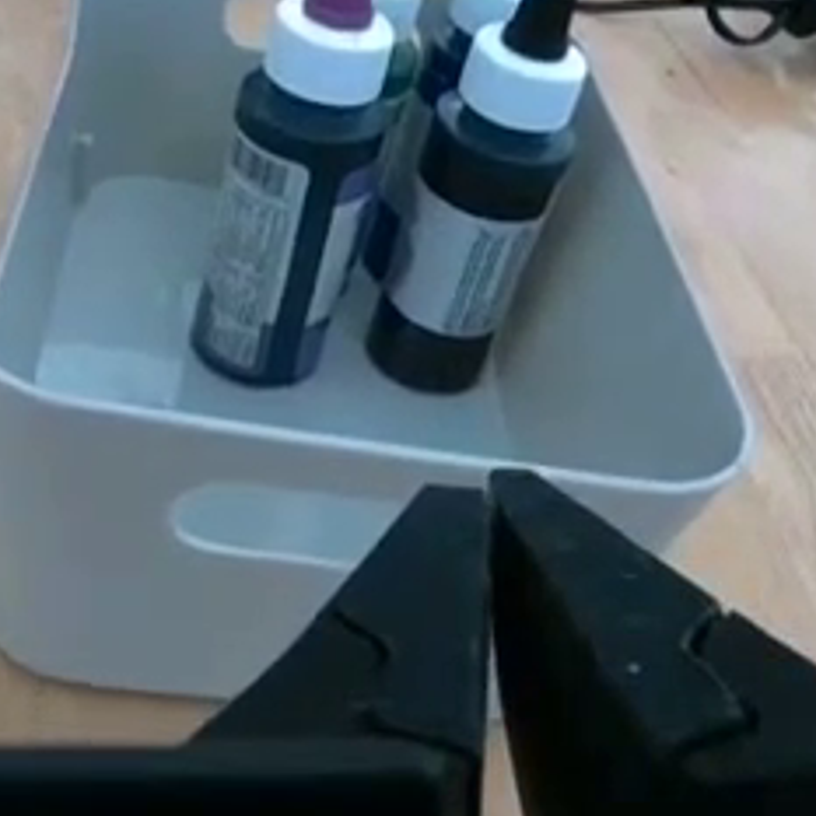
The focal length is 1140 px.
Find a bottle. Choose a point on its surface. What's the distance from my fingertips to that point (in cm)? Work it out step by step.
Where the fingertips would meet: at (488, 512), depth: about 10.9 cm
Bottle: at (313, 120), depth: about 24.9 cm
Forward = object depth - fingertip depth = 24.9 - 10.9 = 14.0 cm
Right of the fingertips: about -2.5 cm
Down from the fingertips: about -6.2 cm
Distance = sqrt(forward^2 + right^2 + down^2) = sqrt(14.0^2 + (-2.5)^2 + (-6.2)^2) = 15.5 cm
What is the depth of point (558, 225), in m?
0.303
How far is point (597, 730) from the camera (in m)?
0.071
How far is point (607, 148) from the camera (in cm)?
28.3
